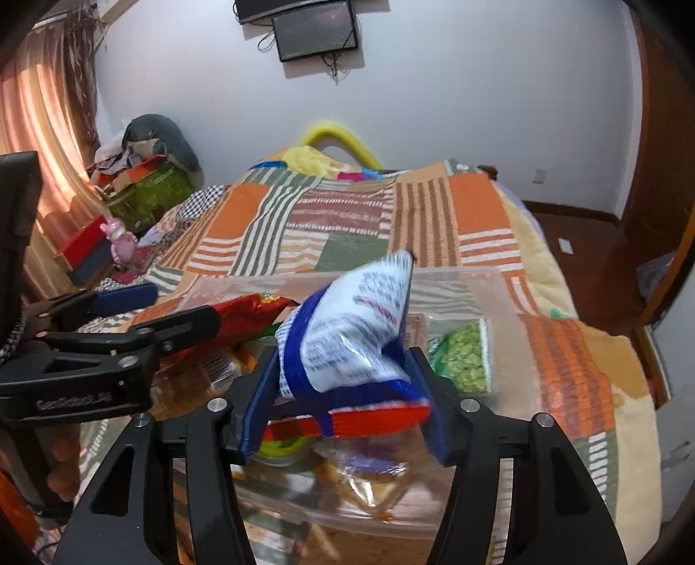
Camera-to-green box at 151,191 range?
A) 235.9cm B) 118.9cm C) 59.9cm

B

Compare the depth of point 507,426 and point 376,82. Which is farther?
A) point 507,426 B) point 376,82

B

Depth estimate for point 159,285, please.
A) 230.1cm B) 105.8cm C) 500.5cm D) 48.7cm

D

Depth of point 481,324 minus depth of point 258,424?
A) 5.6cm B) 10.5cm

B

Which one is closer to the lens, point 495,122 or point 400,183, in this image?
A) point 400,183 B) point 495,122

A

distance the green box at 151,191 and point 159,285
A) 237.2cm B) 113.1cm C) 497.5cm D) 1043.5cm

B

